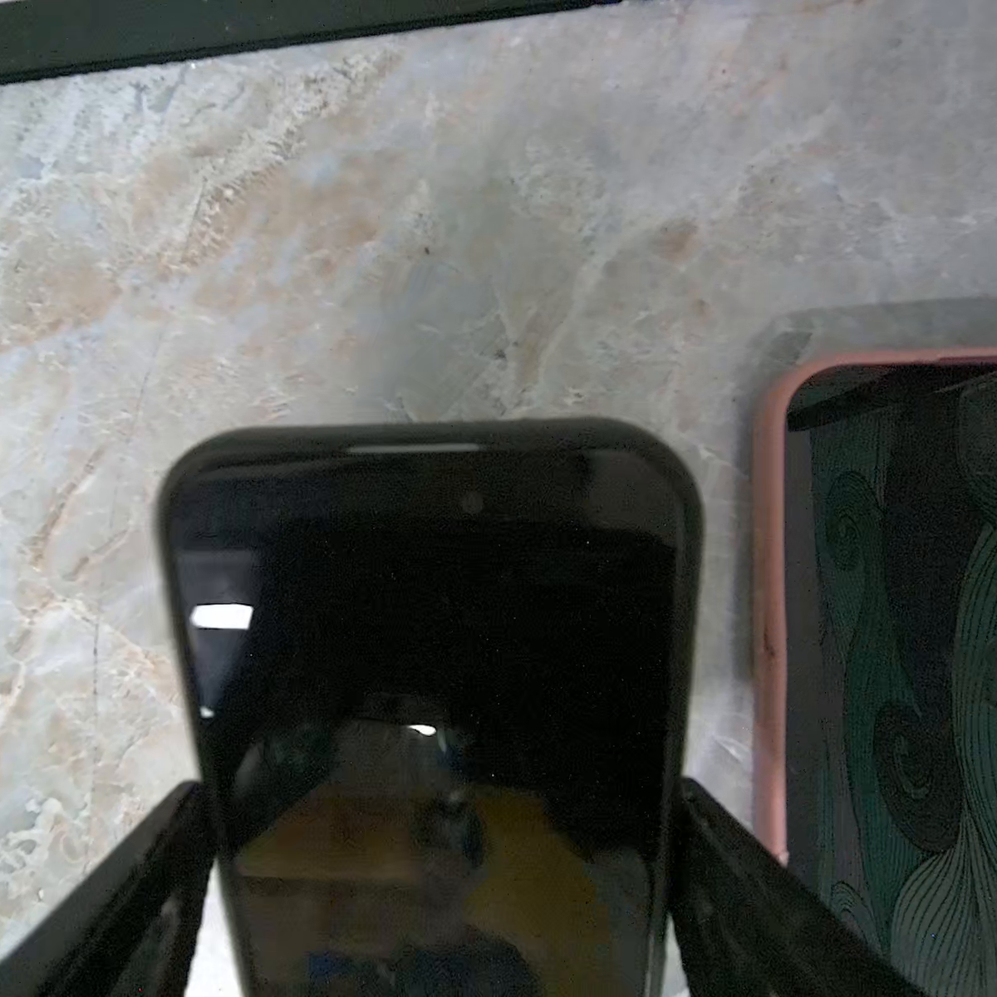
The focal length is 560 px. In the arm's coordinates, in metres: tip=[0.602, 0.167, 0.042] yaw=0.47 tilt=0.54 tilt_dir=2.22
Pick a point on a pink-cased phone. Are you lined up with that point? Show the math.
Pink-cased phone: at (994, 646)
Going straight down, the gripper lands at: (440, 744)
Gap right in the image ≈ 0.104 m
Gap up in the image ≈ 0.023 m
Image right, in the arm's axes = (cos(yaw), sin(yaw)) = (cos(0.47), sin(0.47)) = (0.892, 0.453)
Image up, in the arm's axes = (-sin(yaw), cos(yaw)) = (-0.453, 0.892)
Move = gap right * image right + gap up * image up = 0.104 * (0.892, 0.453) + 0.023 * (-0.453, 0.892) = (0.082, 0.068) m
Target = tip + move = (0.602, 0.167) + (0.082, 0.068) = (0.684, 0.235) m
Distance to move = sqrt(0.082^2 + 0.068^2) = 0.107 m
Lined up (within 0.02 m)? 0.107 >= 0.02, so no
